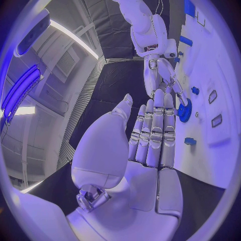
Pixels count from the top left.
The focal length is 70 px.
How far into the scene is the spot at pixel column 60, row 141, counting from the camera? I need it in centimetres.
122.8
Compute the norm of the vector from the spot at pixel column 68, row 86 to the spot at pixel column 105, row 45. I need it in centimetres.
139.9
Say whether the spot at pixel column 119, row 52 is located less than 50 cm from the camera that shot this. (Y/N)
N
